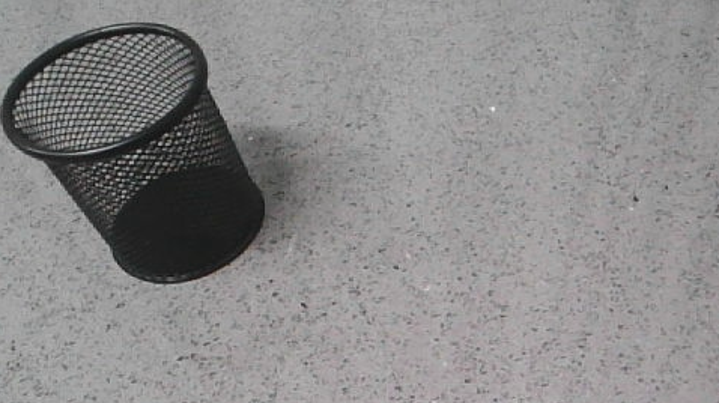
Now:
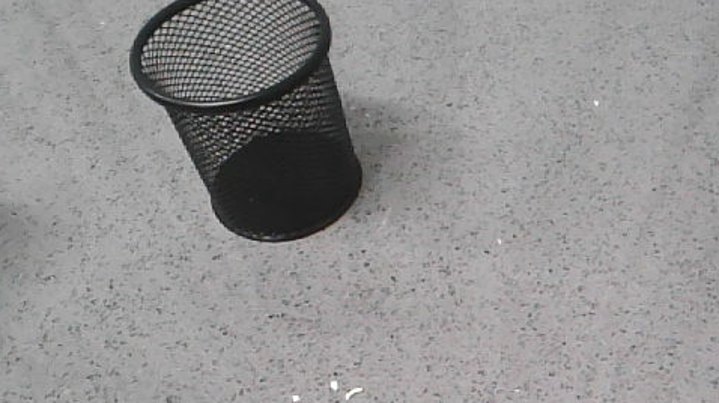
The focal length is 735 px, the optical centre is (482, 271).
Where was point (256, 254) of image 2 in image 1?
[161, 297]
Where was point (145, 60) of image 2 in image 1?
[18, 115]
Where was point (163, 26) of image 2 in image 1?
[35, 78]
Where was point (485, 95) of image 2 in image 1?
[383, 112]
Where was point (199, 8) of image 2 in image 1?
[71, 56]
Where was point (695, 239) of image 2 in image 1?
[597, 232]
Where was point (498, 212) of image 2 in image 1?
[404, 227]
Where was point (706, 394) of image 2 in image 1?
[617, 381]
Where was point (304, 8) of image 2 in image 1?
[179, 45]
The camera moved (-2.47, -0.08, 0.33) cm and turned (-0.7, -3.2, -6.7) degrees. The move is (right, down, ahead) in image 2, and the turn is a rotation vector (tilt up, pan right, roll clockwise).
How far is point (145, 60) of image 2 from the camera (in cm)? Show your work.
Same point in image 1: (18, 115)
Lens distortion: small
Without the rotation = (18, 115) rotated by (0.7, 3.2, 6.7) degrees = (93, 61)
Parallax in x = 93 - 145 = -52 px
Pixels from centre = 93 - 482 = -389 px
Depth = (focal length * move right - pixels from centre * move ahead) / parallax = (735 * (-2.47) - (-389) * 0.33) / (-52) = (-1815.45 - (-128.37)) / (-52) = -1687.08 / (-52) = 32.4 cm
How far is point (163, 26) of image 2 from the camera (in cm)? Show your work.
Same point in image 1: (35, 78)
Lens distortion: small
Without the rotation = (35, 78) rotated by (0.7, 3.2, 6.7) degrees = (113, 27)
Parallax in x = 113 - 163 = -50 px
Pixels from centre = 113 - 482 = -369 px
Depth = (focal length * move right - pixels from centre * move ahead) / parallax = (735 * (-2.47) - (-369) * 0.33) / (-50) = (-1815.45 - (-121.77)) / (-50) = -1693.68 / (-50) = 33.9 cm
